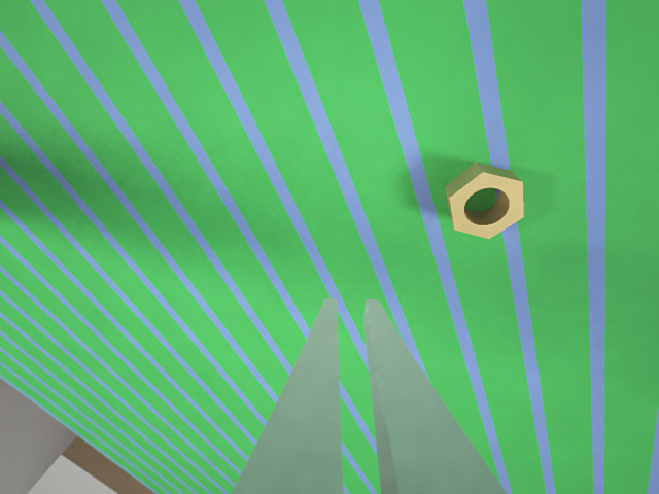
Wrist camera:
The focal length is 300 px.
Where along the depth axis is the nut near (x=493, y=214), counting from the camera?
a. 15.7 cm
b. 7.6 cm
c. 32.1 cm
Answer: a
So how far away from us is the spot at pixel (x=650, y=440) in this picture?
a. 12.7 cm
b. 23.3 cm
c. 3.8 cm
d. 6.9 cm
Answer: b
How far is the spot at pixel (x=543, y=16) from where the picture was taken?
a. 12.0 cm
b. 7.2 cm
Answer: a
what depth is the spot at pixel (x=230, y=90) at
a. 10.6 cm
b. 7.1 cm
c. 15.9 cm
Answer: c
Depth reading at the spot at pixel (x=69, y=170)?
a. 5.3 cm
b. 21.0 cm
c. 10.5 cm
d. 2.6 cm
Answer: b
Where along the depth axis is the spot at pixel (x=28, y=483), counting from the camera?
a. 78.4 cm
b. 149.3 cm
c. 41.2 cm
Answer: a
